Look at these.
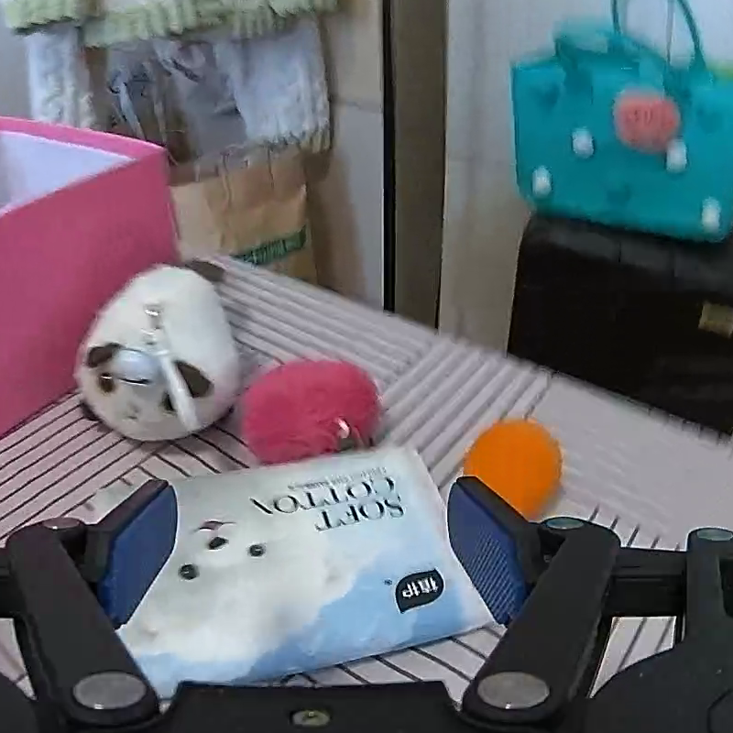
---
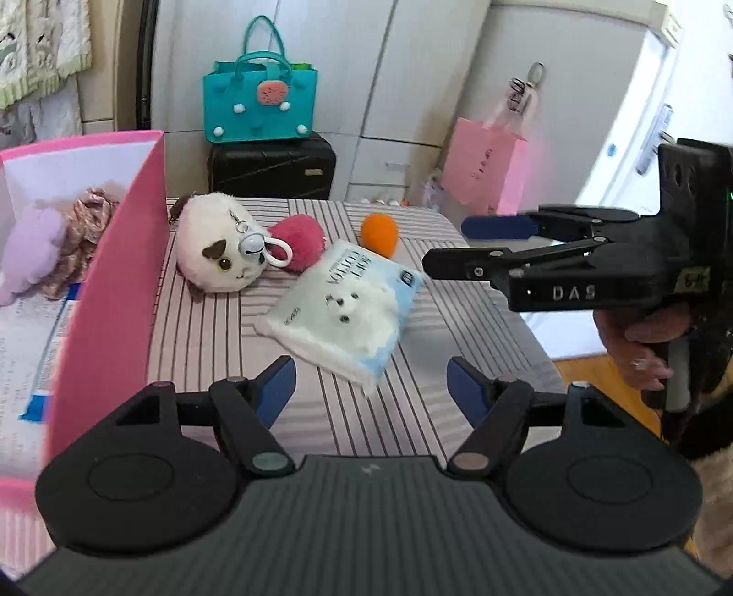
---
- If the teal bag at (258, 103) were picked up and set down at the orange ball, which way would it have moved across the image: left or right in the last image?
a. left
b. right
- b
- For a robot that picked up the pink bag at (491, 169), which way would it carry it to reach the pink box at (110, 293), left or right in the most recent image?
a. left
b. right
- a
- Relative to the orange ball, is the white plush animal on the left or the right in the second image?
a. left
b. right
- a
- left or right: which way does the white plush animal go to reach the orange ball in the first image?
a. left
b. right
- b
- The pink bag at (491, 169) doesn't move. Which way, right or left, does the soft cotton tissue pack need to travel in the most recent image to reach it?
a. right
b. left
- a
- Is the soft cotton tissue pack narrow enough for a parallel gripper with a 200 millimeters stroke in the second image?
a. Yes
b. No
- a
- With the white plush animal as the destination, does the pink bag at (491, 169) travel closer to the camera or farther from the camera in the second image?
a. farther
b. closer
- b
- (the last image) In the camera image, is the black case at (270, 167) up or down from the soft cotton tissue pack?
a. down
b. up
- b
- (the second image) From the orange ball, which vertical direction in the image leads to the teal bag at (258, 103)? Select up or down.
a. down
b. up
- b
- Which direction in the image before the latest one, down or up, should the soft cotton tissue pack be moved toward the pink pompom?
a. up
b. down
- a
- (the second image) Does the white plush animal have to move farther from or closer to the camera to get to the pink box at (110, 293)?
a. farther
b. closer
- b
